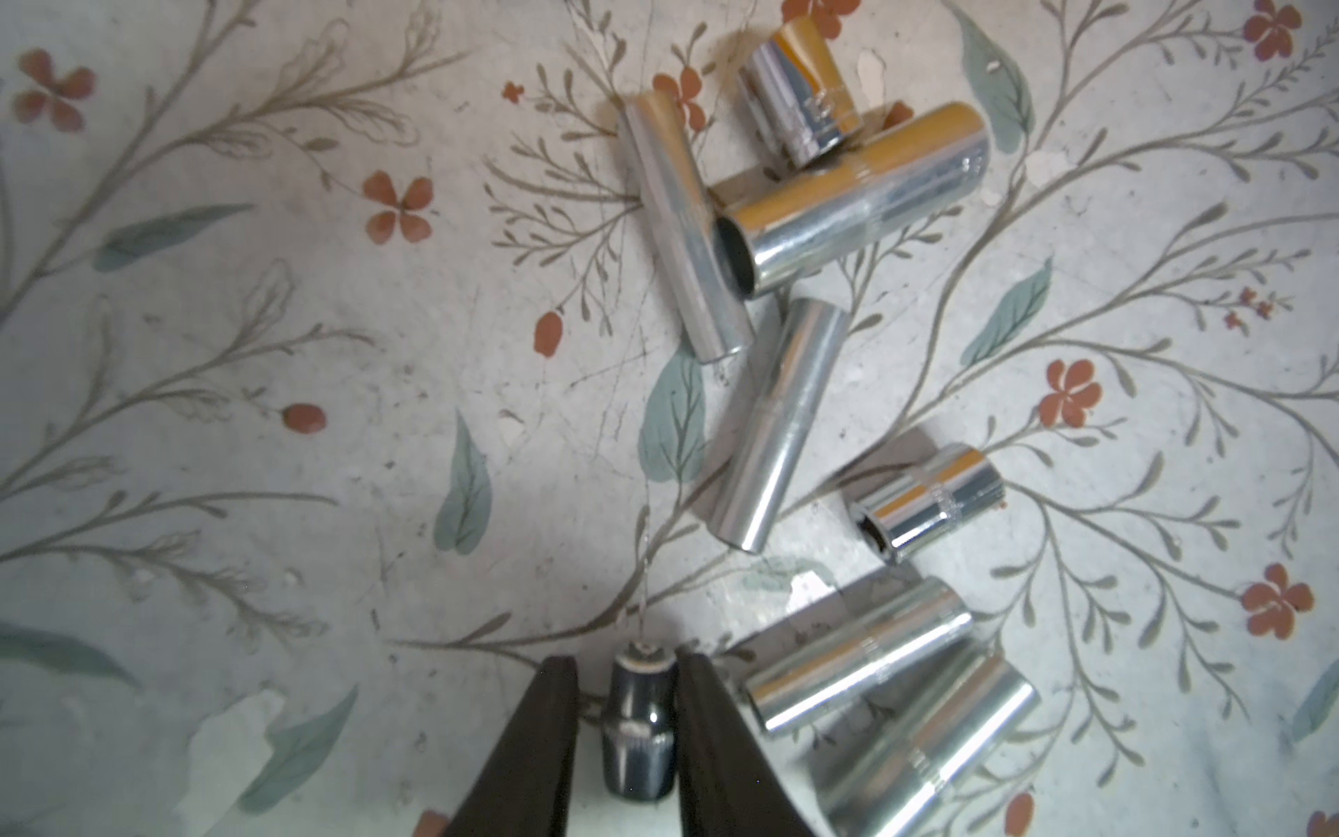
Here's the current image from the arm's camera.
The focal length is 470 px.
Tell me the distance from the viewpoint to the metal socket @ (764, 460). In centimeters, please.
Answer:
About 10 cm.
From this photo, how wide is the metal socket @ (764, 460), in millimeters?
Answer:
Approximately 12 mm.
